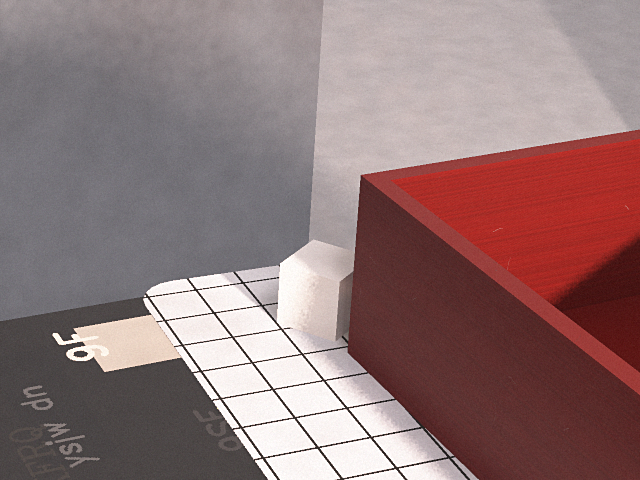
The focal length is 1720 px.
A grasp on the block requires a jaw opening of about 1.1 inches.
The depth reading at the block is 26.2 inches.
